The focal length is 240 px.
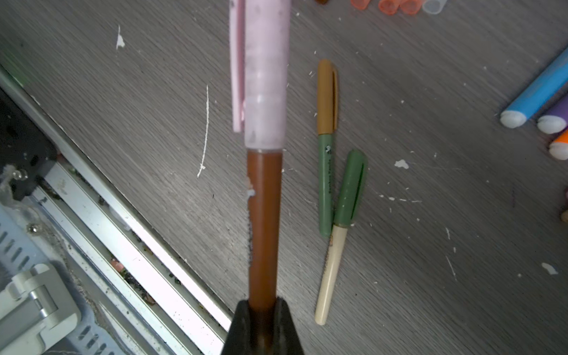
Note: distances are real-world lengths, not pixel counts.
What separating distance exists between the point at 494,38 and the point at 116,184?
0.350m

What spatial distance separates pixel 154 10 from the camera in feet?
0.701

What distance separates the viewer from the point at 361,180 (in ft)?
0.676

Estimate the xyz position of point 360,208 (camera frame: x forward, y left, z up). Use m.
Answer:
(0.212, -0.064, -0.025)

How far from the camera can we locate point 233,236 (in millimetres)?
213

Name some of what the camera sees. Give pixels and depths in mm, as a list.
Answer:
- brown pen (264, 226): 78 mm
- desk (451, 292): 211 mm

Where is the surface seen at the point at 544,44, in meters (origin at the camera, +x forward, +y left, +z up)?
(0.210, -0.206, 0.100)

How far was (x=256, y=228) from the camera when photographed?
0.078 m

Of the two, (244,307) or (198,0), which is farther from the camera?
(198,0)

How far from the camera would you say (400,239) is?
0.212m

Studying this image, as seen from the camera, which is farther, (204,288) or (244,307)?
(204,288)

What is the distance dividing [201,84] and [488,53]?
244 millimetres

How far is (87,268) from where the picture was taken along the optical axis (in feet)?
0.687

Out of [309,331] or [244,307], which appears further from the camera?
[309,331]

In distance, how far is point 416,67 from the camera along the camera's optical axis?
0.693ft

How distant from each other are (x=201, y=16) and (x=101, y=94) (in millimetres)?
120

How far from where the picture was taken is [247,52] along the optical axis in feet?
0.226

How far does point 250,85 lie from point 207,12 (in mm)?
195
